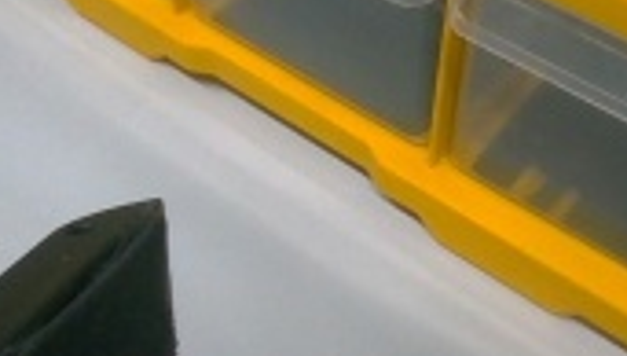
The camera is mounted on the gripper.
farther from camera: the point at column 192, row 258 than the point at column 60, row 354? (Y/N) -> Y.
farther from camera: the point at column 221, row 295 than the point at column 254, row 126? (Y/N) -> N.
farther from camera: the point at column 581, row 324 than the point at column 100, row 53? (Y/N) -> N.
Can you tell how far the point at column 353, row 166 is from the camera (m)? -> About 0.299 meters.
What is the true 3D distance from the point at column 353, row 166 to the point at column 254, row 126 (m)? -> About 0.043 meters.
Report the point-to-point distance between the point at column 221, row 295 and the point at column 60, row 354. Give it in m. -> About 0.196 meters.
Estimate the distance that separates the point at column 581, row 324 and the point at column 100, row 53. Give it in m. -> About 0.220 meters.
